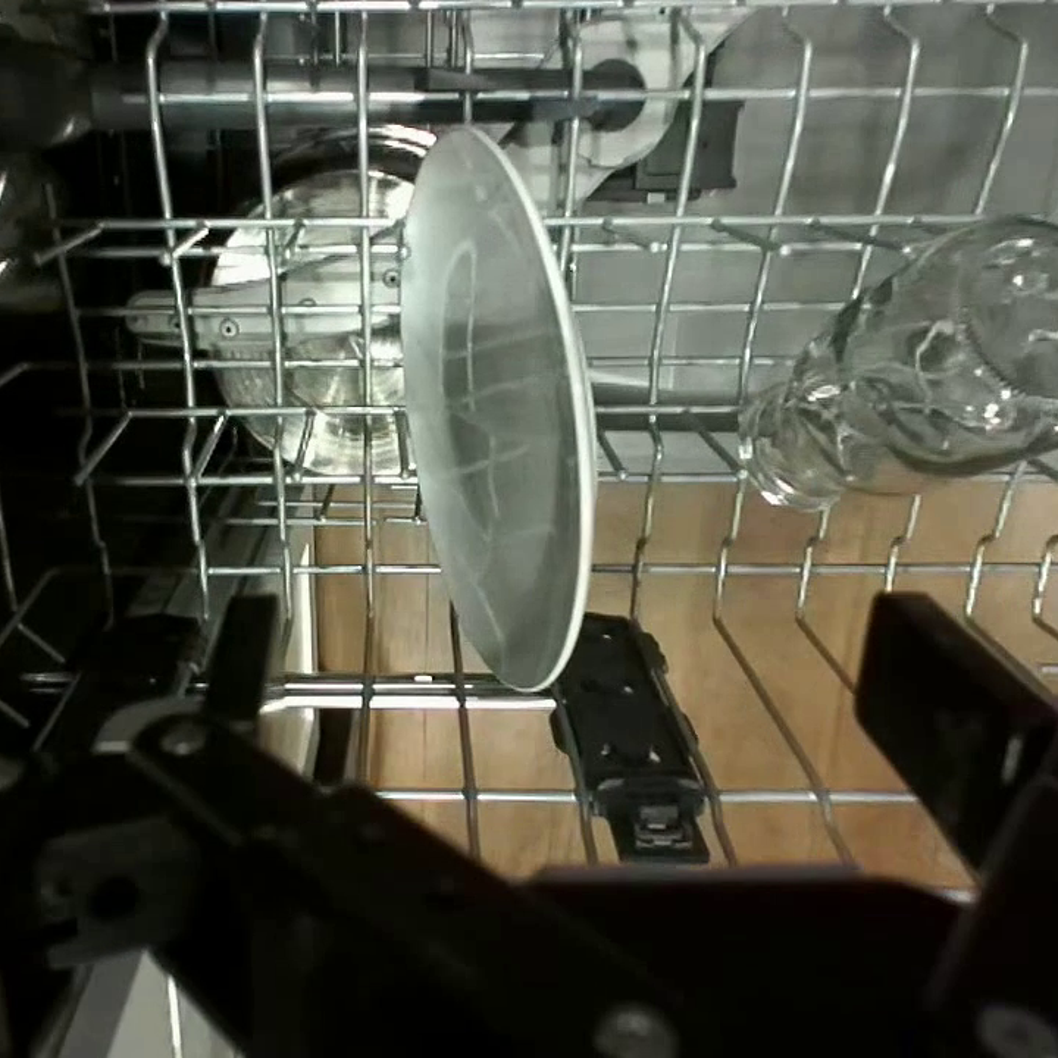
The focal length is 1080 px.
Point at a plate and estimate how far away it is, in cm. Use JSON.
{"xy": [497, 387], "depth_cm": 38.5}
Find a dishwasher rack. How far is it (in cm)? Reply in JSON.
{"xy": [118, 509], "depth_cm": 51.1}
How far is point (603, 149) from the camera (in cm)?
46.5
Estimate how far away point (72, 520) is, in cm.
50.8
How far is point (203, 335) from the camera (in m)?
0.503
